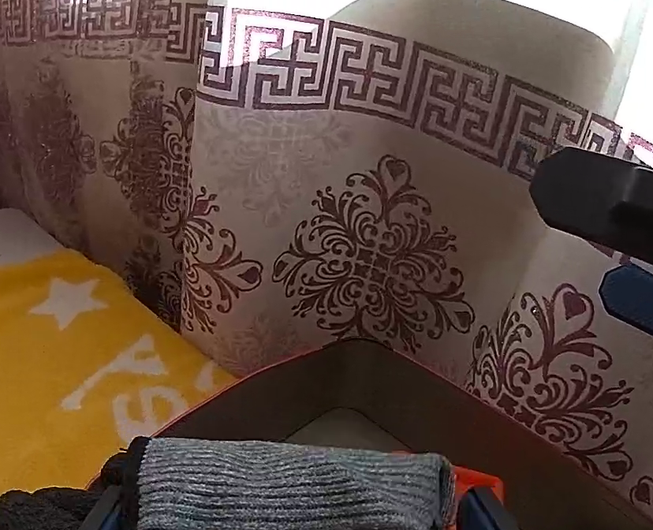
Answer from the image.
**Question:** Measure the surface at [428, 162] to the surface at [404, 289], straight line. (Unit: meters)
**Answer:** 0.086 meters

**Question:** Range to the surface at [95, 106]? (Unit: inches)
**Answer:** 13.6 inches

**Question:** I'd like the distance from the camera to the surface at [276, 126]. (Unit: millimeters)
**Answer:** 234 millimeters

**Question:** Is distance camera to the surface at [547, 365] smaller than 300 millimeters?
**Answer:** yes

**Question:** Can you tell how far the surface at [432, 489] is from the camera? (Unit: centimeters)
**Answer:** 9.8 centimeters

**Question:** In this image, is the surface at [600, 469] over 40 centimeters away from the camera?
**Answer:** no

